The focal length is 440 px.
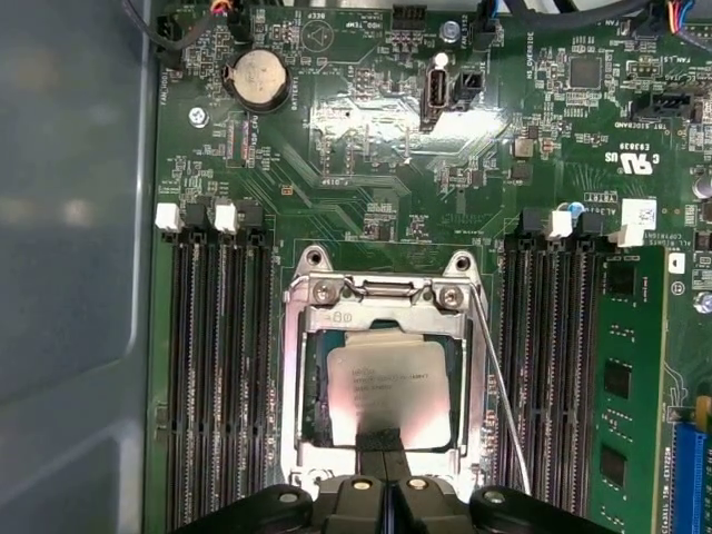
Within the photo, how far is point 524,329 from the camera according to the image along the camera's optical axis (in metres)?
0.16

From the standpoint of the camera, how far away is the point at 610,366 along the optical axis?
0.15 m

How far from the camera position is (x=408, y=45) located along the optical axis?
0.17m

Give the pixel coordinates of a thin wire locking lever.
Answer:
(506, 403)

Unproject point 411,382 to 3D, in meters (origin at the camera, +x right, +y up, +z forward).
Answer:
(0.021, -0.040, 0.158)

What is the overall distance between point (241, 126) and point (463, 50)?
89 millimetres

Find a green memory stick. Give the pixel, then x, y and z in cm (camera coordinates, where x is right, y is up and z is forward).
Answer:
[617,383], at (8.9, -3.8, 14.8)

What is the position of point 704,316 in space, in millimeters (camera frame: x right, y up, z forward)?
(133, -17, 165)

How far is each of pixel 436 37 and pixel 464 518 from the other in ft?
0.52

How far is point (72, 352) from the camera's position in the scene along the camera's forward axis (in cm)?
12.8

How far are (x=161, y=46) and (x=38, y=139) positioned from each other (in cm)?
6.0

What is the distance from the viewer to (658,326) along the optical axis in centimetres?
13.5

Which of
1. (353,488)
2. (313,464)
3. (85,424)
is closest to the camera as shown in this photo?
(353,488)

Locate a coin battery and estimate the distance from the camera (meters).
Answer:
(257, 78), 0.162 meters

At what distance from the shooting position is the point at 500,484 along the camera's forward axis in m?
0.17

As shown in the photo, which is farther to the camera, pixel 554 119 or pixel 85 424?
pixel 554 119

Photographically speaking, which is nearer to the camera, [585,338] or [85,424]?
[85,424]

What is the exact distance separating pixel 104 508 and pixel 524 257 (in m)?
0.17

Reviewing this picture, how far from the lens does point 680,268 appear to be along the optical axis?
0.542ft

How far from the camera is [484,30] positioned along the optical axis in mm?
155

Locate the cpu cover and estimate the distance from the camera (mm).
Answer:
(295, 383), 166 mm
